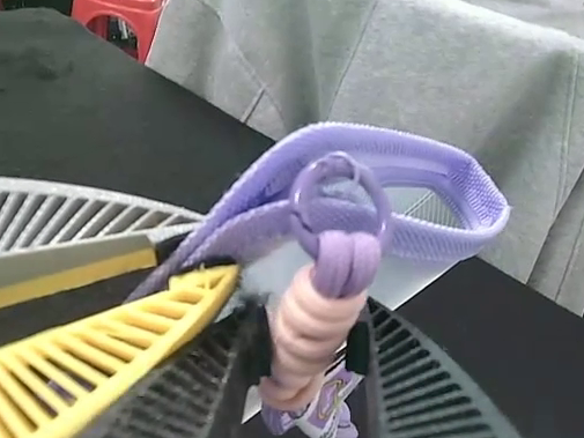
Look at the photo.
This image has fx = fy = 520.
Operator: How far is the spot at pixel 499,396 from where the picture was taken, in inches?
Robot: 14.2 in
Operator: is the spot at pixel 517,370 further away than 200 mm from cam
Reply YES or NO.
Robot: YES
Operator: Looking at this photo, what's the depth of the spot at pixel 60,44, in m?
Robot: 0.633 m
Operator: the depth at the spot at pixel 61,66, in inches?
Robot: 23.2 in
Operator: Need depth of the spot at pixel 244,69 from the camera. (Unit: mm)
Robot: 644 mm
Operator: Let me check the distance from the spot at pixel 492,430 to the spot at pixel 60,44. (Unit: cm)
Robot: 67.2 cm
